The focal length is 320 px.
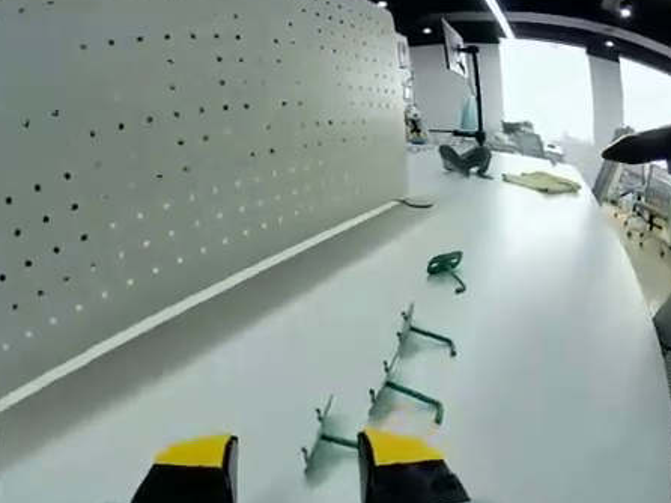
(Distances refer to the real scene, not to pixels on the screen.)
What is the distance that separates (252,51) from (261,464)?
0.350m

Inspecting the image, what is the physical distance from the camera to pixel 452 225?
0.460m

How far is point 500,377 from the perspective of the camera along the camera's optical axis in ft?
0.593

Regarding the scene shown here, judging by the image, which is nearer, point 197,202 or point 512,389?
point 512,389

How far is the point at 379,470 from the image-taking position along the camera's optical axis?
0.078m

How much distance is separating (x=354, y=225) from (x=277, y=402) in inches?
13.02

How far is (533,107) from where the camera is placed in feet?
13.481

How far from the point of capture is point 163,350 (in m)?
0.219

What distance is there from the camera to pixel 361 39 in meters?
0.407

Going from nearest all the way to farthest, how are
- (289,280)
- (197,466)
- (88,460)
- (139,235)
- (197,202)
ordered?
(197,466) < (88,460) < (139,235) < (197,202) < (289,280)

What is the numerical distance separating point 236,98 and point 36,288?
0.247 m

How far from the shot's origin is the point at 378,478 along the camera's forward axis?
74 mm

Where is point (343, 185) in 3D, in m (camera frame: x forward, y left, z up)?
(0.437, -0.013, 0.091)

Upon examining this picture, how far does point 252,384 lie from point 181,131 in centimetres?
21.5

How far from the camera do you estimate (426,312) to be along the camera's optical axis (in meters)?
0.256

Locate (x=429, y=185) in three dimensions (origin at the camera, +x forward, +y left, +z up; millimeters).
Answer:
(722, -224, 157)

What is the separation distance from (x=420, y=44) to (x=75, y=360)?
21.317 feet

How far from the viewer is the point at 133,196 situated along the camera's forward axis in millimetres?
217

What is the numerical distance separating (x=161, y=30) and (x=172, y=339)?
0.893 ft

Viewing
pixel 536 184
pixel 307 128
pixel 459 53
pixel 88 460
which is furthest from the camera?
pixel 459 53

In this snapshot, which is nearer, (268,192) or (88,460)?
(88,460)

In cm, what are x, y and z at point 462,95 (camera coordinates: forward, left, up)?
(478.2, -227.5, 273.8)

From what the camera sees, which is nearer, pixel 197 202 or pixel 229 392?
pixel 229 392
